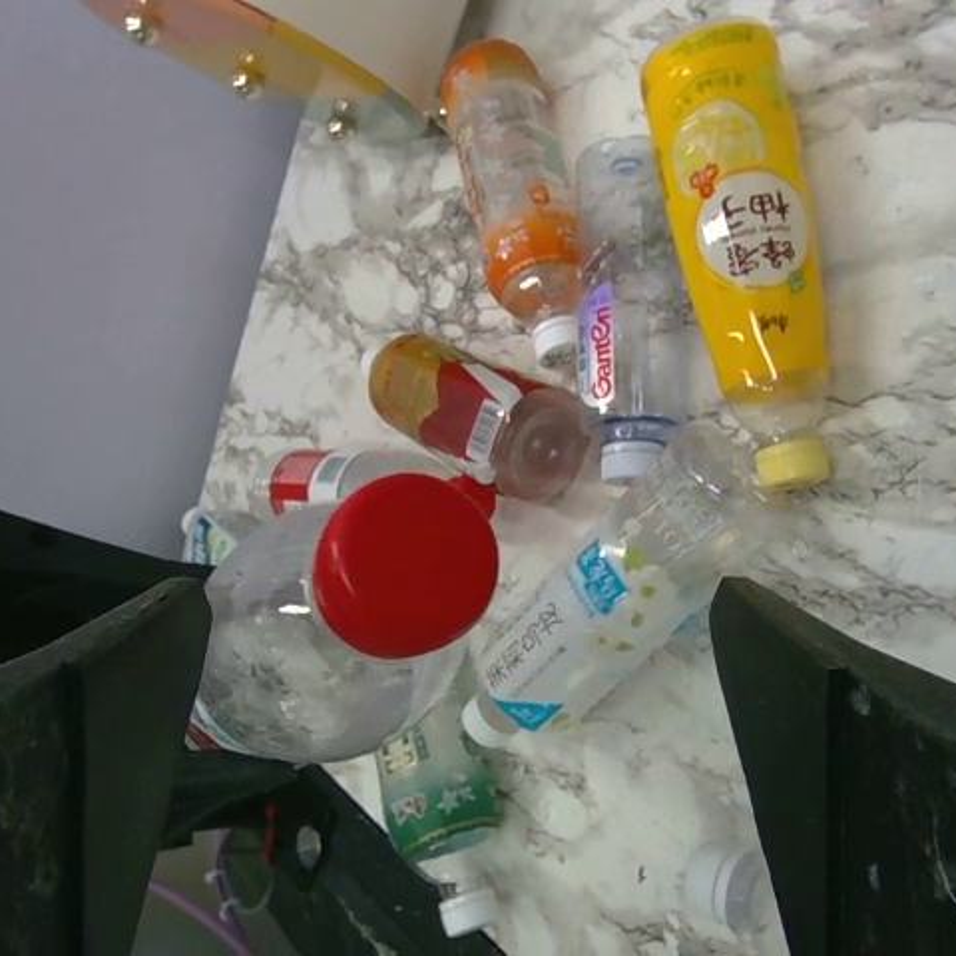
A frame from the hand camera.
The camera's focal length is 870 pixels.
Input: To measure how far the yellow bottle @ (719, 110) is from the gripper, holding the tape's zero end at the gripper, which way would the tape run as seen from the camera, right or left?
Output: right
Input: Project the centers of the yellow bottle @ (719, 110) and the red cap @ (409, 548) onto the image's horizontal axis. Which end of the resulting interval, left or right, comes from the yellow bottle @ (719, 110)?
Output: right
